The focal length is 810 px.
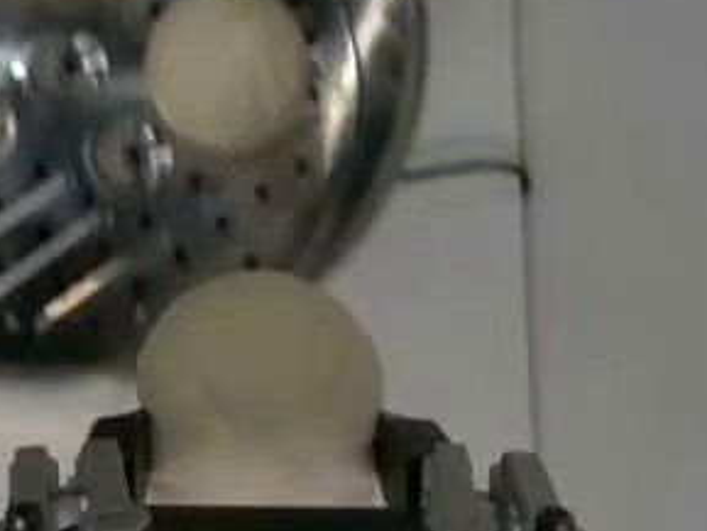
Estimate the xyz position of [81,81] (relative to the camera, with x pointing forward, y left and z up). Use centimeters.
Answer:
(36.0, 12.6, 8.5)

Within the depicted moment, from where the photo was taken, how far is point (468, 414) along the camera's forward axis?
55.4cm

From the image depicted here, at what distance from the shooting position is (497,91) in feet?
1.978

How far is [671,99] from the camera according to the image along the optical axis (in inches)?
18.65

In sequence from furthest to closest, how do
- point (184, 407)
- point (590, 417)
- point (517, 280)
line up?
1. point (517, 280)
2. point (590, 417)
3. point (184, 407)

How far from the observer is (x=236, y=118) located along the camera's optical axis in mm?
352

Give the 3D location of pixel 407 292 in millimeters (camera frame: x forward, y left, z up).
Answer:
(555, -33, -18)

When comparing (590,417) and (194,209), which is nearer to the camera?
(194,209)

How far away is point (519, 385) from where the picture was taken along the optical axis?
570mm

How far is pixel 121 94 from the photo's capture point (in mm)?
365

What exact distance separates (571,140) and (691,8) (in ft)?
0.378

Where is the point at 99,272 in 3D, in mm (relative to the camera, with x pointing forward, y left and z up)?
(351, 114, -3)

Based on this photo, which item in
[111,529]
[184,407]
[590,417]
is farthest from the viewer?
[590,417]

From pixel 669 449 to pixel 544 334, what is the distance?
12.9 centimetres

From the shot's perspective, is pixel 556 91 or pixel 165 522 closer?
pixel 165 522

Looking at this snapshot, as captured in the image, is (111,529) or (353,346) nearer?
(111,529)

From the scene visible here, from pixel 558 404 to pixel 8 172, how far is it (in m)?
0.373

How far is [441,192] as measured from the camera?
1.889 ft

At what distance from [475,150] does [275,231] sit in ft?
0.825

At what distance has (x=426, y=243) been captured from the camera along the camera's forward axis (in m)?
0.565

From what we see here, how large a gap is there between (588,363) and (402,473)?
339mm

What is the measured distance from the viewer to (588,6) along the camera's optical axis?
552mm

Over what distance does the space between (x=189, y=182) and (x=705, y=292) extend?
0.267 m
